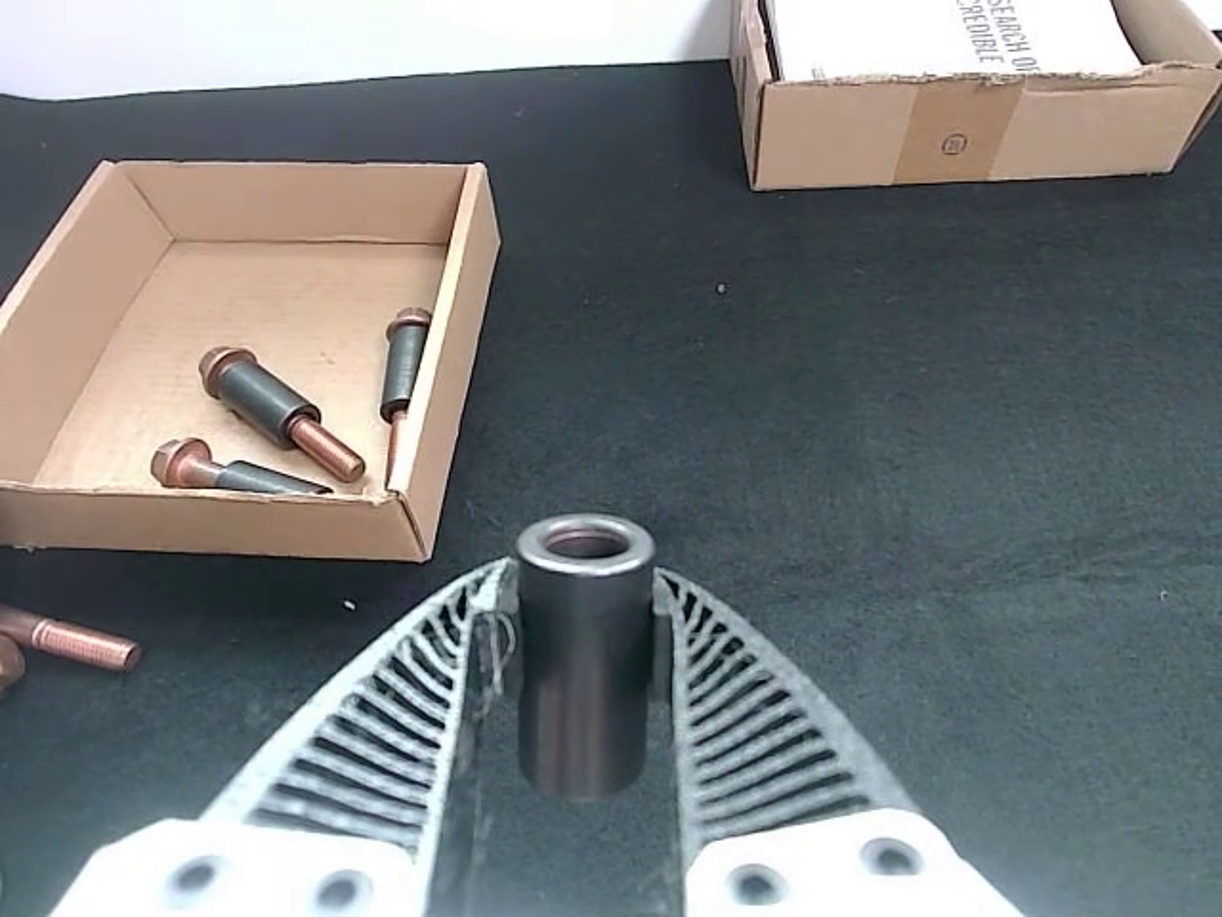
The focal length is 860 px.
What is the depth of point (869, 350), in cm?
32.8
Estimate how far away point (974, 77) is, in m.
0.33
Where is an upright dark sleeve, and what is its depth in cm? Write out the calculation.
Pixel: (583, 661)
Opposite edges: (585, 514), (585, 799)
Apparent span = 799 - 514 = 285 px
True span ~ 4.1 cm
Distance from the camera = focal length * true span / apparent span = 860 * 4.1 / 285 = 12.4 cm
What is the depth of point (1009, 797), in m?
0.23
